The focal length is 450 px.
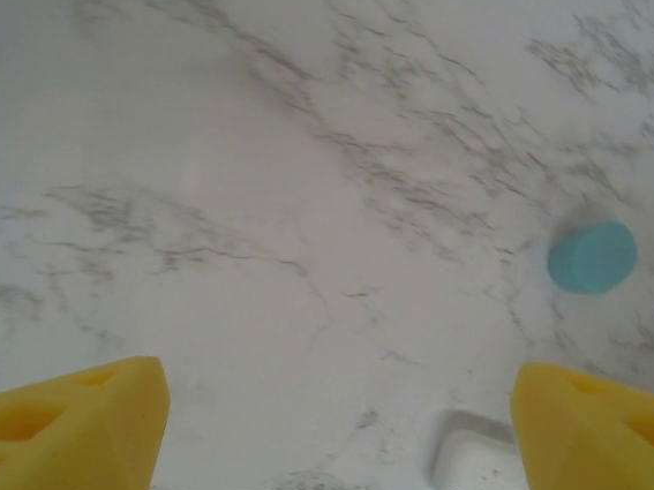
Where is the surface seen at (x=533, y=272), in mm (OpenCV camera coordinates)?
(140, 19, 303)

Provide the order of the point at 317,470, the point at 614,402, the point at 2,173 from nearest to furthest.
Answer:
the point at 614,402 < the point at 2,173 < the point at 317,470

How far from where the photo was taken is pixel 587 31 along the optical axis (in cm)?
33.5

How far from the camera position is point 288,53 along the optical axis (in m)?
0.260

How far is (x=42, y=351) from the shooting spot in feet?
0.694

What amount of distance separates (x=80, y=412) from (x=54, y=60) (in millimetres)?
216

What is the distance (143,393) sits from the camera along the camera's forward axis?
8.1 centimetres

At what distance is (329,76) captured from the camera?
0.267 m

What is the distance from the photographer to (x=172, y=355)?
0.229 meters

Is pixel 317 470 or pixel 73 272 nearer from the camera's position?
pixel 73 272

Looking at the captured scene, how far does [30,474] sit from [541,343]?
30.7 centimetres

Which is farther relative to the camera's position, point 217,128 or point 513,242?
point 513,242

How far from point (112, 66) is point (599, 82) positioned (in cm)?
33.3

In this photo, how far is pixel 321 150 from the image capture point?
26.2cm

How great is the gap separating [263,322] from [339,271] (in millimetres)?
52

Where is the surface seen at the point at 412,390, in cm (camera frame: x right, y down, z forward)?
(5.1, 8.7, 26.9)

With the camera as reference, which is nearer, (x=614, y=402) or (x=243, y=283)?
(x=614, y=402)

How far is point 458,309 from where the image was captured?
0.928ft

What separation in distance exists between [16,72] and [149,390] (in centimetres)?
20.8

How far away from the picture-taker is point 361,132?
0.271 meters

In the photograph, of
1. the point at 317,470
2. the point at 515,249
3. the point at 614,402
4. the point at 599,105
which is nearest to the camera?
the point at 614,402

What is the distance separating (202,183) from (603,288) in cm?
25.9

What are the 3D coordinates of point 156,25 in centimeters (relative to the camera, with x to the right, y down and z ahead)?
(-9.0, -11.6, 23.9)
